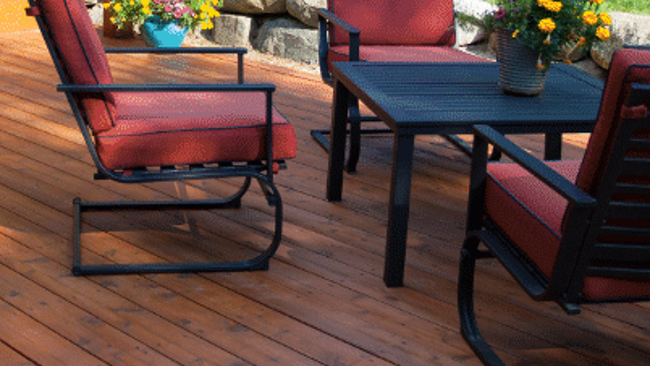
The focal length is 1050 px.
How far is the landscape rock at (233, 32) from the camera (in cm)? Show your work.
Opposite edges: (202, 33), (254, 39)
Real size ≈ 36.5 cm
Size in pixels = √((254 - 202)² + (39 - 33)²) = 52 px
Depth = focal length · real size / size in pixels = 1050 · 36.5 / 52 = 737.0 cm
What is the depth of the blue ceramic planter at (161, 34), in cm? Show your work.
Opposite edges: (140, 27), (184, 39)
Real size ≈ 26.7 cm
Size in pixels = √((184 - 140)² + (39 - 27)²) = 46 px
Depth = focal length · real size / size in pixels = 1050 · 26.7 / 46 = 609.5 cm
